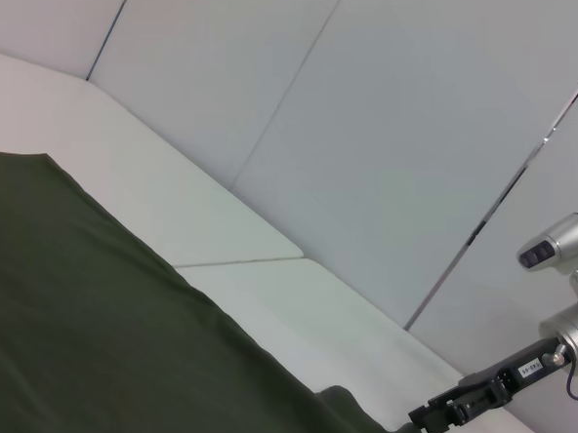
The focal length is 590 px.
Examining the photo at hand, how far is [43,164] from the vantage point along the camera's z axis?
0.671 m

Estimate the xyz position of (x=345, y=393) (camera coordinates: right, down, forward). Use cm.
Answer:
(5.6, 17.8, 59.6)

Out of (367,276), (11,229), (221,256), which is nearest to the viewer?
(11,229)

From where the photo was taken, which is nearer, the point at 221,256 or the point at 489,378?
the point at 489,378

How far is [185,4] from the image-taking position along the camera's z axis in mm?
1083

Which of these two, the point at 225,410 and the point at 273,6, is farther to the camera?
the point at 273,6

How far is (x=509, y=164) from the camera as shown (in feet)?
2.770

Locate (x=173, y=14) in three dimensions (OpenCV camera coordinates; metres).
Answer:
(-0.211, -0.370, 1.095)

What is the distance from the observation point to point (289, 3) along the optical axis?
99.7cm

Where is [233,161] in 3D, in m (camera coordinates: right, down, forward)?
(-0.097, -0.097, 1.044)

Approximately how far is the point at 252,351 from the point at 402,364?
0.295 m

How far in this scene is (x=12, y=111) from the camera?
0.783m

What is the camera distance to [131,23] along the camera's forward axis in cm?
113.2

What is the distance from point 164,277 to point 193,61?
59.3 centimetres

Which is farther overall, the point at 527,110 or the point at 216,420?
the point at 527,110

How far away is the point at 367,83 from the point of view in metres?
0.936

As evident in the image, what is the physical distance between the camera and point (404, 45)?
2.987ft

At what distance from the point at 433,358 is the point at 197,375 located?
1.578ft

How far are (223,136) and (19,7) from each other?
38.7 cm

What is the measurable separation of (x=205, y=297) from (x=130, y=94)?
664mm

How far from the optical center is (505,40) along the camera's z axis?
0.846 meters

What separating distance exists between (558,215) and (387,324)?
28.0cm

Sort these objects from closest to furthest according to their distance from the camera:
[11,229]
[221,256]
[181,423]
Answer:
1. [181,423]
2. [11,229]
3. [221,256]
